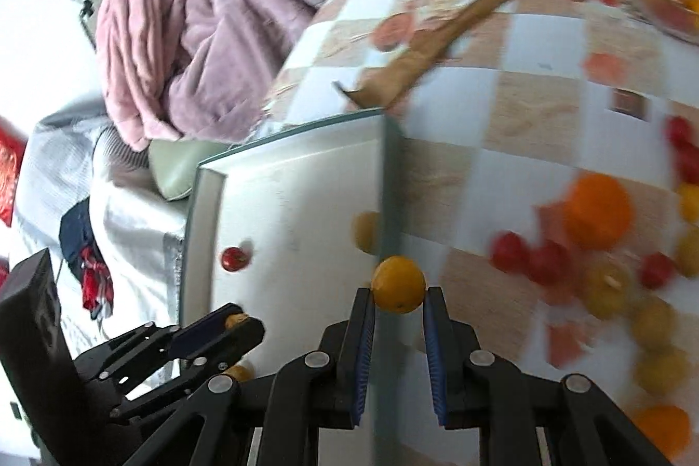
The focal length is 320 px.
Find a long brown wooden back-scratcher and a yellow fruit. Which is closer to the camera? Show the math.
Long brown wooden back-scratcher: at (394, 80), depth ≈ 23.8 cm
Yellow fruit: at (397, 284), depth ≈ 11.6 cm
Depths: 11.6 < 23.8
Closer to the camera: yellow fruit
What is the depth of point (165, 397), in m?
0.103
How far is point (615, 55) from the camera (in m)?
0.165
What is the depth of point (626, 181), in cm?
15.0
